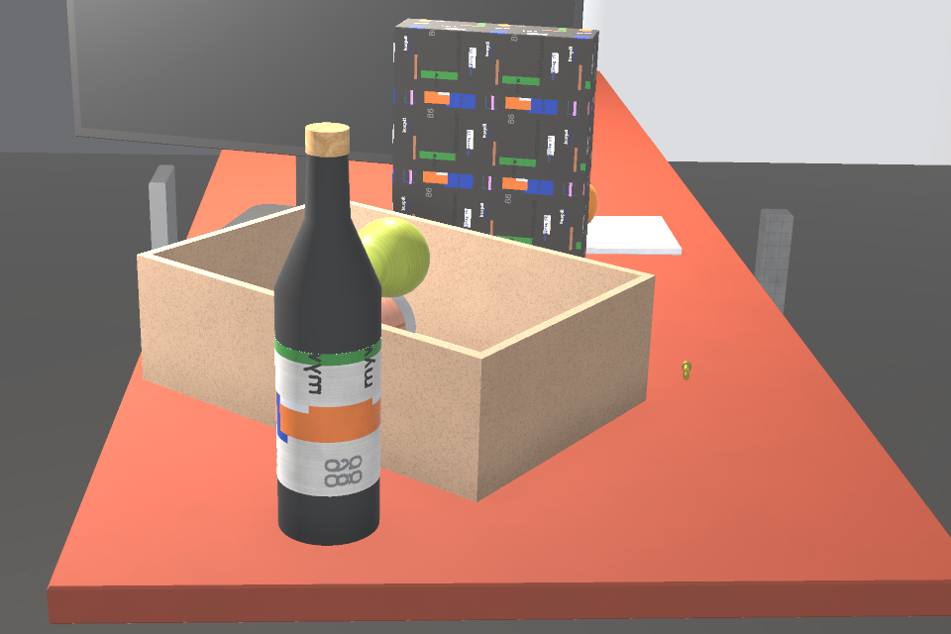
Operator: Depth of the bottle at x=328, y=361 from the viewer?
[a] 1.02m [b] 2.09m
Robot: [a] 1.02m
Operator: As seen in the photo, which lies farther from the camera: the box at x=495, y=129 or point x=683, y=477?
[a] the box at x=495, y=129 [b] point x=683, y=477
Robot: [a] the box at x=495, y=129
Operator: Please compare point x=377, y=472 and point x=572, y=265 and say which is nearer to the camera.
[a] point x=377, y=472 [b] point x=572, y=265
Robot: [a] point x=377, y=472
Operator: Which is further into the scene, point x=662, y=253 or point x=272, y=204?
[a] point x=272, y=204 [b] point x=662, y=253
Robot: [a] point x=272, y=204
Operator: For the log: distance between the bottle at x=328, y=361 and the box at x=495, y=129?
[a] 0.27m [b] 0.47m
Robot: [b] 0.47m
